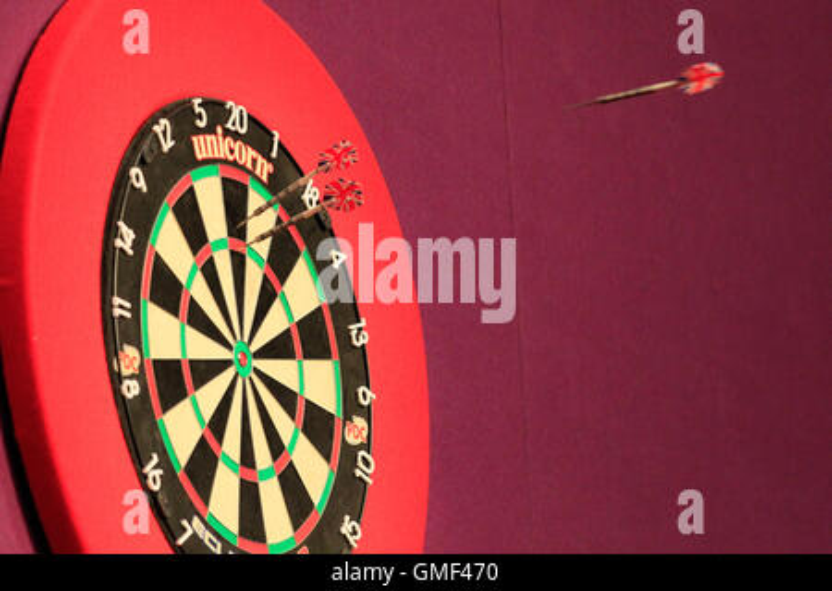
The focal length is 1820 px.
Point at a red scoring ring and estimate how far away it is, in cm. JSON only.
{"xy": [189, 379], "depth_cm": 150.9}
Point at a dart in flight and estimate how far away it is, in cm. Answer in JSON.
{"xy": [683, 82], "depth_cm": 160.3}
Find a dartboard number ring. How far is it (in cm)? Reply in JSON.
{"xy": [232, 342], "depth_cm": 157.0}
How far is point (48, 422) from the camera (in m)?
1.358
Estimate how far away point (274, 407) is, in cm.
161.6
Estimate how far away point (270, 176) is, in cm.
165.2
